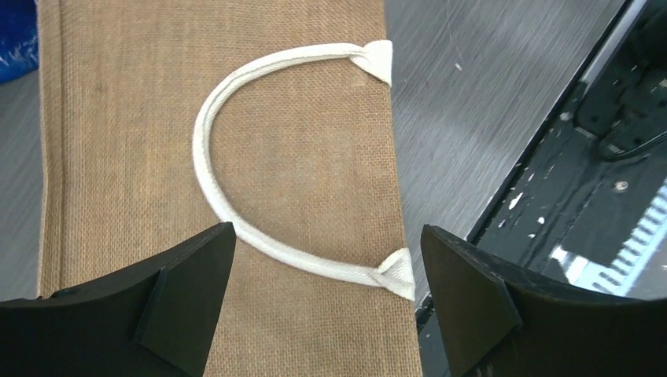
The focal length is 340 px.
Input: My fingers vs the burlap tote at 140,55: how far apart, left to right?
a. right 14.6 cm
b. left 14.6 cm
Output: b
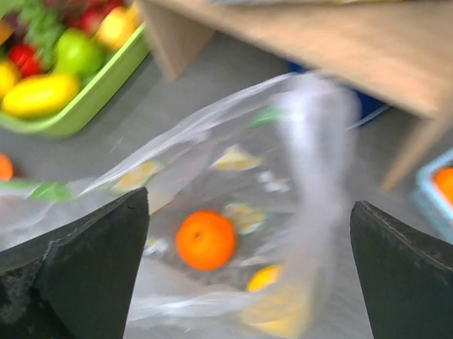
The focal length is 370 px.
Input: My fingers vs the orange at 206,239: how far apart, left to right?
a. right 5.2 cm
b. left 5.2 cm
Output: b
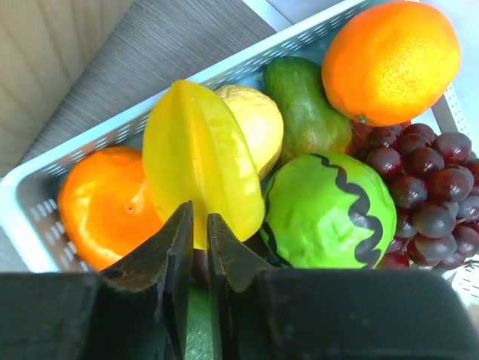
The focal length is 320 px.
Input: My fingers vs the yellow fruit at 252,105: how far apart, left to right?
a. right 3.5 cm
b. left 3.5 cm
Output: a
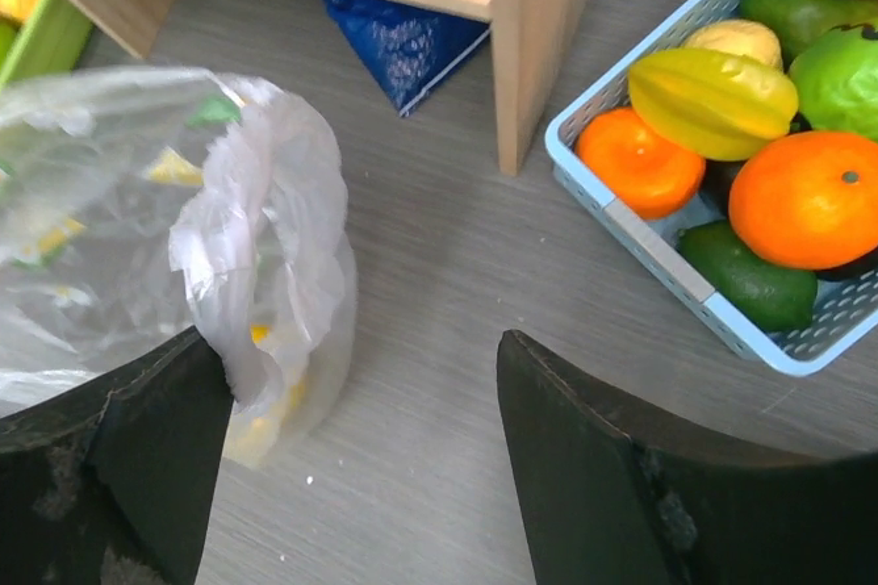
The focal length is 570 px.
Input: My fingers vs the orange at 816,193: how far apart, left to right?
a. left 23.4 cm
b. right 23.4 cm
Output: b
